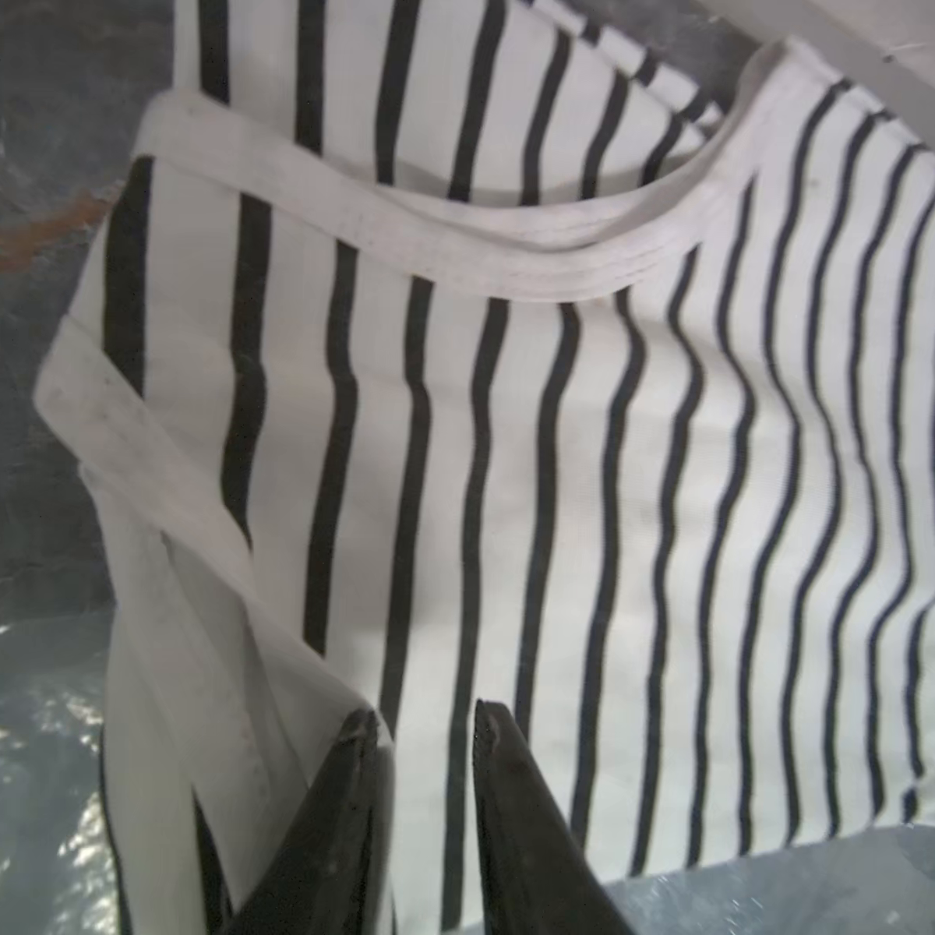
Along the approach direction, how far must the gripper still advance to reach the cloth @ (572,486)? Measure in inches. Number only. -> 2.0
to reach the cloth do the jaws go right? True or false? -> true
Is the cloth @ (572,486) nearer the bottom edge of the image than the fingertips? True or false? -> false
